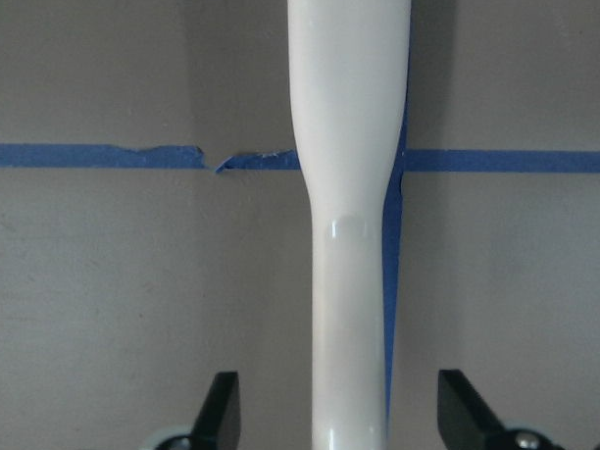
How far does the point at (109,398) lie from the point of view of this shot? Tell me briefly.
Roughly 8.5 inches.
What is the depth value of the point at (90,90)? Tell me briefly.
About 7.5 inches from the camera.
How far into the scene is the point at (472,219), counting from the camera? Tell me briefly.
8.1 inches, roughly.
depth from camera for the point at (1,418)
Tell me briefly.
8.5 inches or so.
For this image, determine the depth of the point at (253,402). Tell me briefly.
Estimated at 8.7 inches.
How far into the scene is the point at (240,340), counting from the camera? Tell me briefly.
8.4 inches or so.
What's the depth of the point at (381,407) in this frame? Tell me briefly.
Roughly 5.8 inches from the viewpoint.
